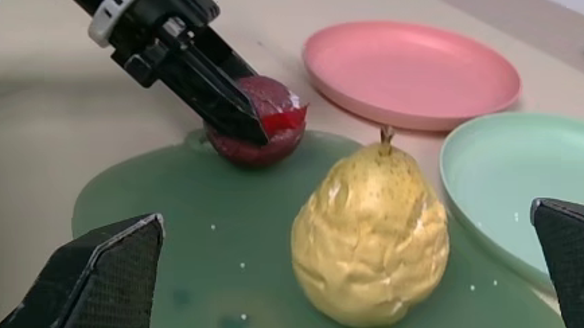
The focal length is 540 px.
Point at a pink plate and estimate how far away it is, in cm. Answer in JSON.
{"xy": [405, 75], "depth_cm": 48.9}
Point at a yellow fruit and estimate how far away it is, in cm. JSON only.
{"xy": [370, 239], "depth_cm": 21.4}
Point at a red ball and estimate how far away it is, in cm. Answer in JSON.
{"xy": [280, 109], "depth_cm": 32.3}
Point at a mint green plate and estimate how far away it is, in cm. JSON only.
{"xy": [505, 161], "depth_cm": 38.6}
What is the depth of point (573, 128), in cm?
40.8
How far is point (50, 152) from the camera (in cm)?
34.6
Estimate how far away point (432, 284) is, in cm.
23.0
